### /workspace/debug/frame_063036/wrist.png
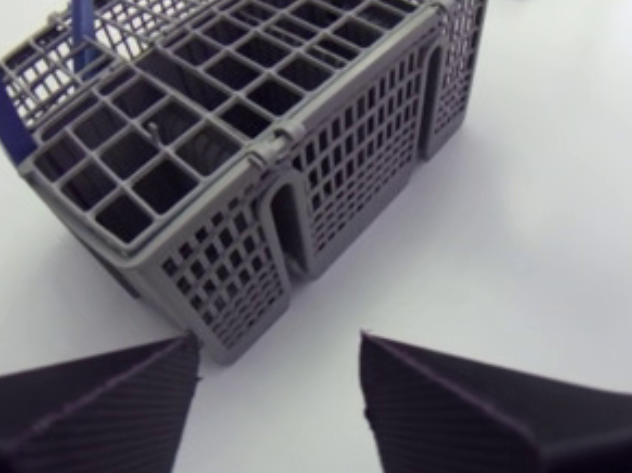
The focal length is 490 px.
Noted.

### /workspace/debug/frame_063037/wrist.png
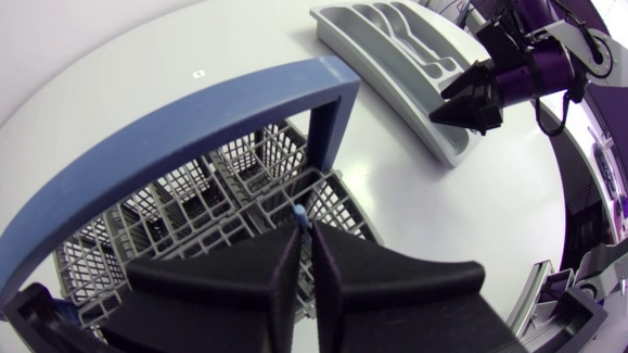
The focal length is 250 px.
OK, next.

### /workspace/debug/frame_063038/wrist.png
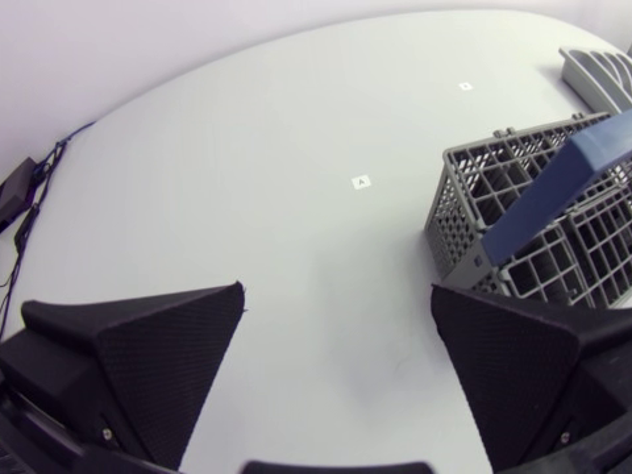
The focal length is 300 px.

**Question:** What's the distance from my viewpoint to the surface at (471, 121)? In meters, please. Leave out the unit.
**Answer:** 0.327

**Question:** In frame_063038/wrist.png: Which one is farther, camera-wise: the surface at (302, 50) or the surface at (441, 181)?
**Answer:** surface at (302, 50)

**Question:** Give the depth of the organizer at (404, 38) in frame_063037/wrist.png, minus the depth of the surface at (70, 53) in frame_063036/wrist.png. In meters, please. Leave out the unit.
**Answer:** 0.279

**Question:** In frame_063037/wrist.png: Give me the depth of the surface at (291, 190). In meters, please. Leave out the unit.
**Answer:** 0.157

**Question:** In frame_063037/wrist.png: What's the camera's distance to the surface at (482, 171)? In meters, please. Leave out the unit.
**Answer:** 0.355

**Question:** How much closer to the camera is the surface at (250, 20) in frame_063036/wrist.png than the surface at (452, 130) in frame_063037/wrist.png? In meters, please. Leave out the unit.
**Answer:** 0.176

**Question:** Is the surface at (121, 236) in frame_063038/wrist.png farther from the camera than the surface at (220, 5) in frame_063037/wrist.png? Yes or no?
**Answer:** No.

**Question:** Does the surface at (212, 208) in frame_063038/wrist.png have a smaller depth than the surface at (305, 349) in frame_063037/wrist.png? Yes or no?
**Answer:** No.

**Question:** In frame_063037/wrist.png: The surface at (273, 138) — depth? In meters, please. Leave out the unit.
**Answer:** 0.178

